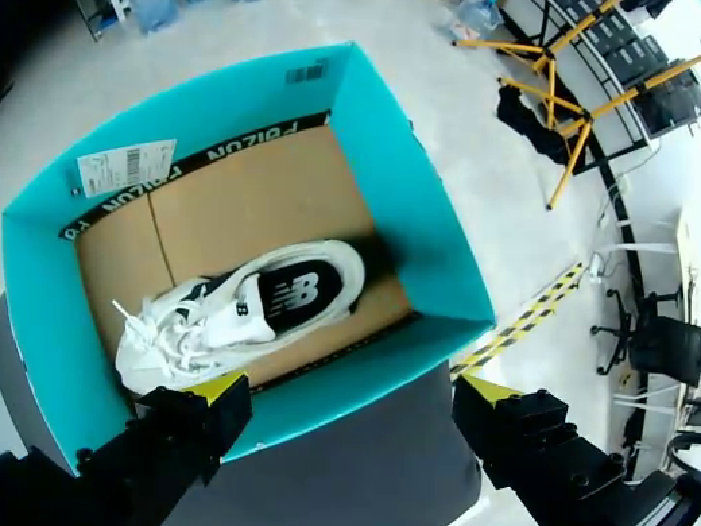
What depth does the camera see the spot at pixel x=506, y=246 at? 1.339 meters.
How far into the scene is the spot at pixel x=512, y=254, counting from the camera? 1.343 meters.
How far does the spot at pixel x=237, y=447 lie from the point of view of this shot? 0.156 meters.
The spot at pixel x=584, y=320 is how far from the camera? 1.435 meters.
